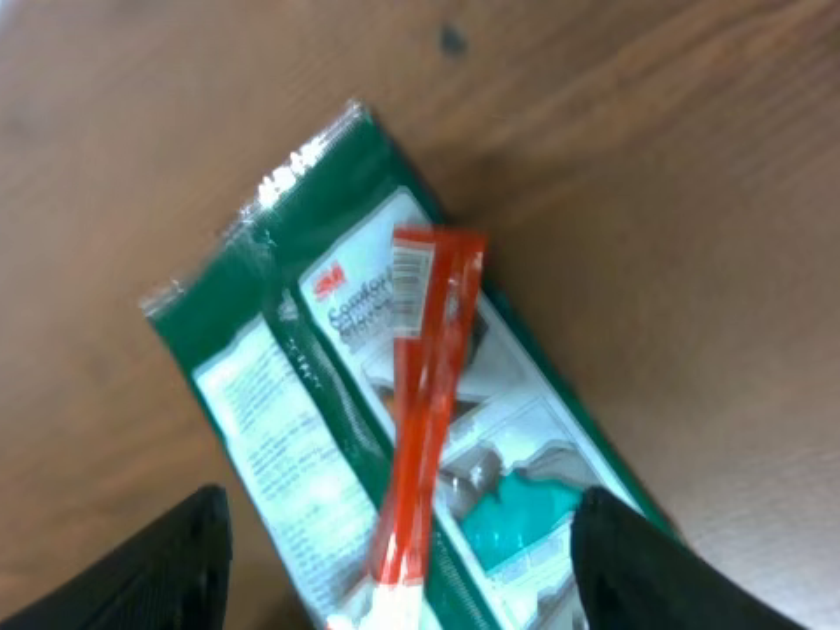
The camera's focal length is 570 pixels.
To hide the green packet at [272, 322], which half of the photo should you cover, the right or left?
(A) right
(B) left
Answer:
(B)
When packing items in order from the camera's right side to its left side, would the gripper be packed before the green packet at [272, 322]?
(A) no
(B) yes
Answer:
(B)
